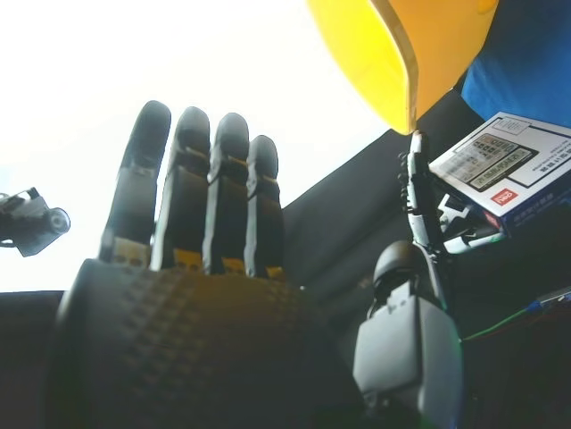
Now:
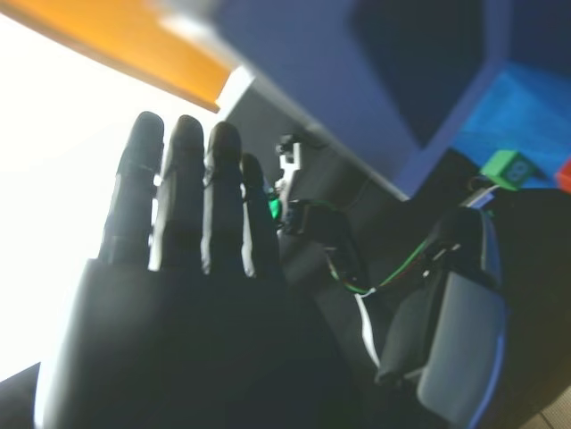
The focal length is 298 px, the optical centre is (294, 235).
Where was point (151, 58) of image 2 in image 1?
[423, 43]
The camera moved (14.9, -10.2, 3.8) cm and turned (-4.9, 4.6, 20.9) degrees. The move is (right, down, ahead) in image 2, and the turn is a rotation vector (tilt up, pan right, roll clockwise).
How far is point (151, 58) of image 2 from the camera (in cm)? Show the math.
Match in image 1: (423, 43)
Lens distortion: small
With the camera's turn undone = (423, 43) rotated by (4.9, -4.6, -20.9) degrees = (320, -22)
Parallax in x = 320 − 151 = 169 px
Pixels from centre = 320 − 294 = 26 px
Depth = (focal length × move right − pixels from centre × move ahead) ÷ parallax = (298 × 14.9 − 26 × 3.8) ÷ 169 = (4440.2 − 98.8) ÷ 169 = 4341.4 ÷ 169 = 25.7 cm
